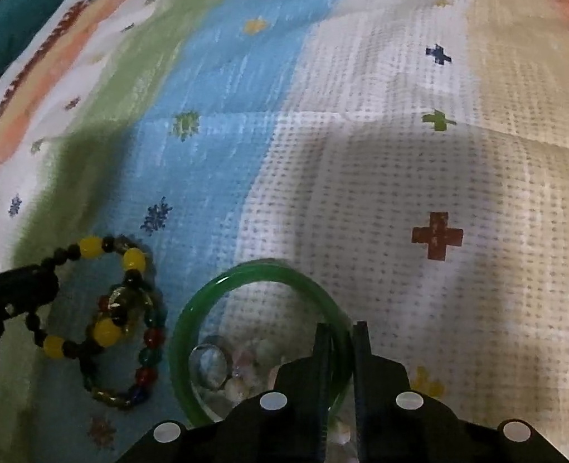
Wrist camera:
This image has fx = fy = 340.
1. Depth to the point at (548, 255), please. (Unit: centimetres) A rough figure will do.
approximately 11 centimetres
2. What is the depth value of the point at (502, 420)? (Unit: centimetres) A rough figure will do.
approximately 9 centimetres
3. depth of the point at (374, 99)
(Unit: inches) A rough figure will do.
approximately 6 inches
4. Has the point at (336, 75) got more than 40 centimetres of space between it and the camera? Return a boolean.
false
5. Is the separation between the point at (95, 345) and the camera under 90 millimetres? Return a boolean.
false
